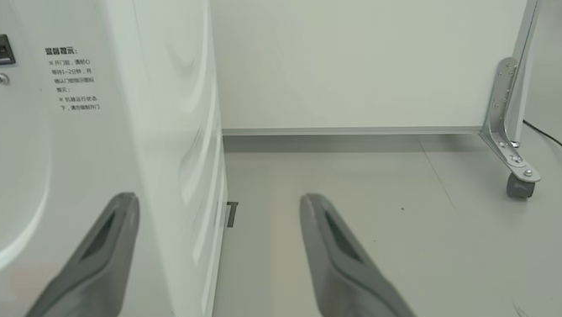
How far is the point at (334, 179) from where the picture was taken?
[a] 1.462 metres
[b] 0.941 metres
b
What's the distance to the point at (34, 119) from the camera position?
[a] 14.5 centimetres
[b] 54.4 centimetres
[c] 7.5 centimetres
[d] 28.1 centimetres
d
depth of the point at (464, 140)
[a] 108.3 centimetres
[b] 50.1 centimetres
a
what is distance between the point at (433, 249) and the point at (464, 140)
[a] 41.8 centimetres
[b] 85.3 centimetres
a
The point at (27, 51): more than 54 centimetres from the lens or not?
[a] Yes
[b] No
b
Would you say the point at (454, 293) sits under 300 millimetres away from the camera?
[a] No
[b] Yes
a
